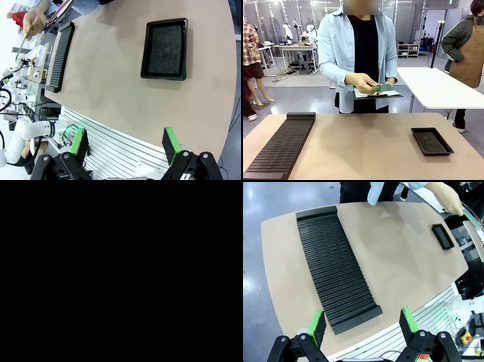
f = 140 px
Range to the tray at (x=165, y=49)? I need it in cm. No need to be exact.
The camera is separated from the tray at (x=165, y=49) by 37cm.
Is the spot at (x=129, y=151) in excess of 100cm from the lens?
nope
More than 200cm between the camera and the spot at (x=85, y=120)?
nope
